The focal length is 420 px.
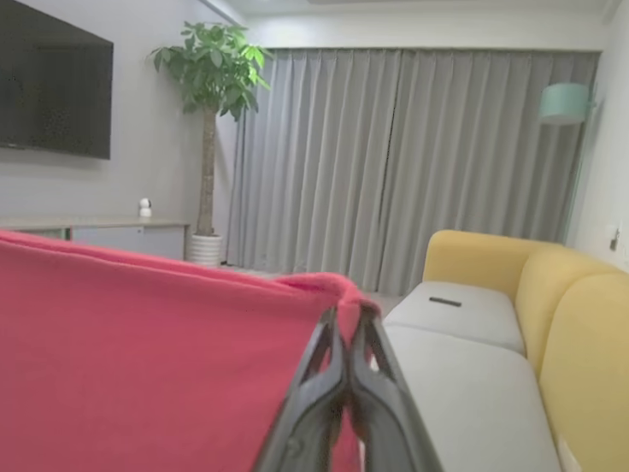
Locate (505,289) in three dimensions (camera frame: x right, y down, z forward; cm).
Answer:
(120.4, 33.4, 255.1)

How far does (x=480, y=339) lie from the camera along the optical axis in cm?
145.8

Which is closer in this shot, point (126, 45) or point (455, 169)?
point (126, 45)

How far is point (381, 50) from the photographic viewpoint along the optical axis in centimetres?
380.2

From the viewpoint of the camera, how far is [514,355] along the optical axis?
4.374 ft

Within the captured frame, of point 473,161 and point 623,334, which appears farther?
point 473,161

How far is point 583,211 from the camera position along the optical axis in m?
2.710

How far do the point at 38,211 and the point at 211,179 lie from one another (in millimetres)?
1414

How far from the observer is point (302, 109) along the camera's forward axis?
4063mm

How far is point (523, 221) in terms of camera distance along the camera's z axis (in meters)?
3.412

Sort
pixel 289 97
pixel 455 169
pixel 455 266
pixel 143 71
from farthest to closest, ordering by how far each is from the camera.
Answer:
1. pixel 289 97
2. pixel 455 169
3. pixel 143 71
4. pixel 455 266

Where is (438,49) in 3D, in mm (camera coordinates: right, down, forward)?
(1034, -1541, 3594)

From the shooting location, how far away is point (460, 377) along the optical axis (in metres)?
1.071

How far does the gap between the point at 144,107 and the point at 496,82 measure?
2.736 metres

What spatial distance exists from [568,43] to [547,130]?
650 millimetres

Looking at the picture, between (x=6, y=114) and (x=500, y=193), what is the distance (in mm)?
3341

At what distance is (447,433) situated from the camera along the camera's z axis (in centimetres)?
77.4
